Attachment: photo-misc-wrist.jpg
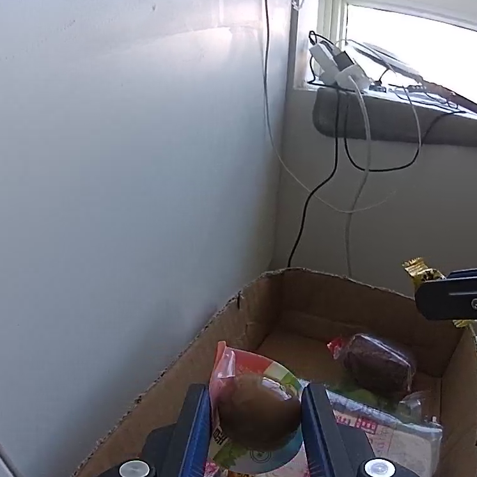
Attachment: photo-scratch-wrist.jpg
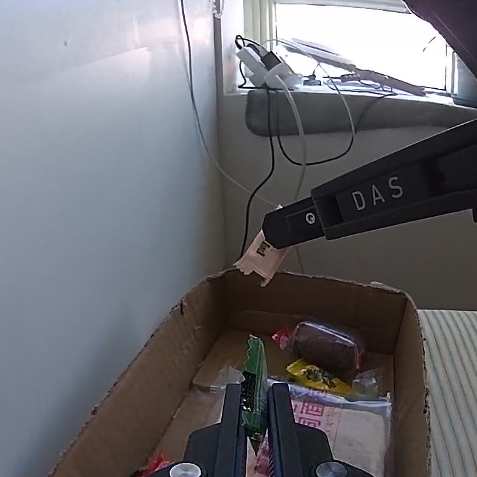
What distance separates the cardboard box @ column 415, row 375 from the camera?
roughly 23.7 cm

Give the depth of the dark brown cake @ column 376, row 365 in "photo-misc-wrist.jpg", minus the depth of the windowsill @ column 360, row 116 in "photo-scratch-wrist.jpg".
-32.2 cm

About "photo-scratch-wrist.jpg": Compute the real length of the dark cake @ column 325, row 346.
roughly 5.5 cm

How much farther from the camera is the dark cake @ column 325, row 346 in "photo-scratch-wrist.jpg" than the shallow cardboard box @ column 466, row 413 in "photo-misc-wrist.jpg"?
7.4 cm

